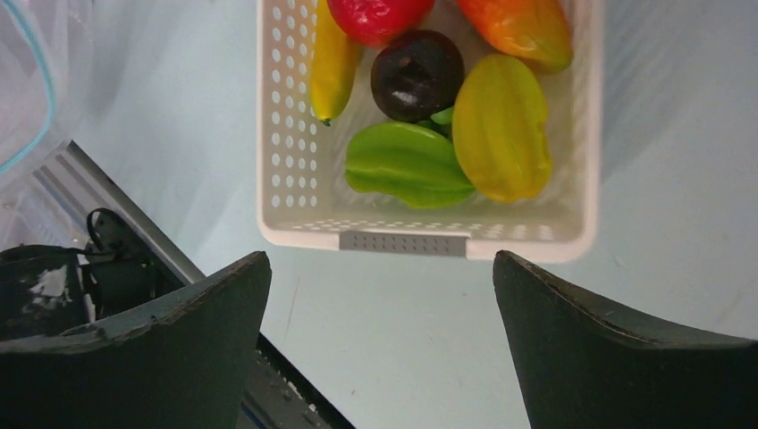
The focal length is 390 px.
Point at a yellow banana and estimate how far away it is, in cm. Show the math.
Pixel: (335, 49)
Endpoints: (312, 61), (357, 65)
Span in the image = sqrt((357 - 312)^2 + (65 - 61)^2) = 45 px
True span: about 3.4 cm
Depth = focal length * true span / span in the image = 390 * 3.4 / 45 = 29.5 cm
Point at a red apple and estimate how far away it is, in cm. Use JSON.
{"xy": [372, 20], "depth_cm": 25.5}
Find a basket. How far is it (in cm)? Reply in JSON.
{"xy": [316, 214], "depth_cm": 31.6}
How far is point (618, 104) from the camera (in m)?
0.253
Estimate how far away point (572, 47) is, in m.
0.240
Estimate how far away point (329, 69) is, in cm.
28.6
